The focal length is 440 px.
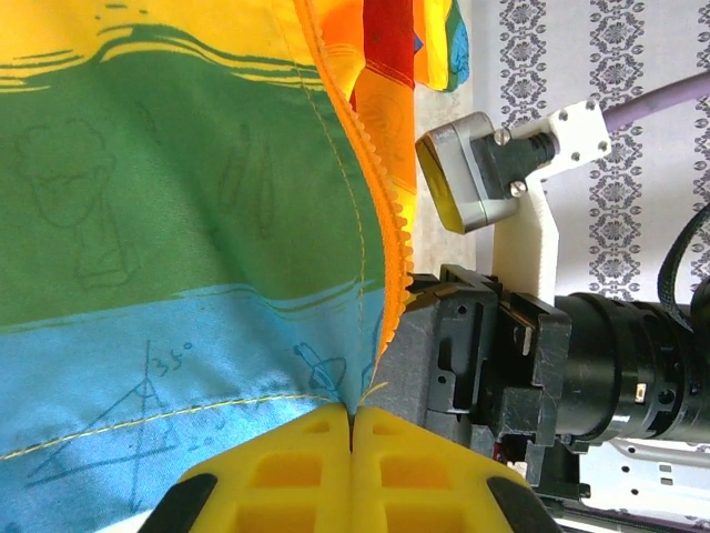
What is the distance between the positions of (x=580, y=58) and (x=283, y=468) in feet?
2.611

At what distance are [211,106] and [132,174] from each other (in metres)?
0.028

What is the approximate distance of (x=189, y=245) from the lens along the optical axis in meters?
0.117

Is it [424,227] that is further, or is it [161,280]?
[424,227]

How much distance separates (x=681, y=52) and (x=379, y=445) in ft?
2.622

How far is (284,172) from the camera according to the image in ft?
0.386

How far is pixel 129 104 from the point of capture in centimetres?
11.3

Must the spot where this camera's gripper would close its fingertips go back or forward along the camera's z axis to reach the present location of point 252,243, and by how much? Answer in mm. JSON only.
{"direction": "forward", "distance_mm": 23}

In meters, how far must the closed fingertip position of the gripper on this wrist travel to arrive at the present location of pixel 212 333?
0.048

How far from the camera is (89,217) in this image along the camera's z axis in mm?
109

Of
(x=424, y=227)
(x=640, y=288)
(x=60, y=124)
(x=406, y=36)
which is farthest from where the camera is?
(x=640, y=288)

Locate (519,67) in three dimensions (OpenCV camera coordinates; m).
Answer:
(0.283, -0.333, 0.711)

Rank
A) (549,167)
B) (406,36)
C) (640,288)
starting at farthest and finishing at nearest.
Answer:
(640,288)
(406,36)
(549,167)

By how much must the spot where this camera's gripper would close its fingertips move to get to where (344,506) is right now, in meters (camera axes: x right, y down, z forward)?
(-0.001, -0.002, -0.035)

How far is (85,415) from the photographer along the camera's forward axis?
0.109m

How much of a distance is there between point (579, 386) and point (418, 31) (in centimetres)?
38.0

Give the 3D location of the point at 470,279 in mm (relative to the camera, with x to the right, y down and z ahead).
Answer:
(52, 4, 184)

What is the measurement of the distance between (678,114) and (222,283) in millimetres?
761

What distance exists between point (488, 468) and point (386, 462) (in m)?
0.016

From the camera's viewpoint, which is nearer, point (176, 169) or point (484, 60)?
point (176, 169)

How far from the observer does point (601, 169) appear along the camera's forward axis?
0.677 meters

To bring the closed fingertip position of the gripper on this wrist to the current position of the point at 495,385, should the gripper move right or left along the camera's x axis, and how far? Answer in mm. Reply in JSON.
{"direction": "right", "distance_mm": 48}

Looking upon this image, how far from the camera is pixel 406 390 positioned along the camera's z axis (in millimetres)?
160

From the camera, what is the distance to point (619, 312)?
0.171 m

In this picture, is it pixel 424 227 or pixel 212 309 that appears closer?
pixel 212 309

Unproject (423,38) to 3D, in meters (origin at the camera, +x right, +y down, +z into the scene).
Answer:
(0.076, -0.234, 0.439)

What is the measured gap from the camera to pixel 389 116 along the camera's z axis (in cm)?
27.0
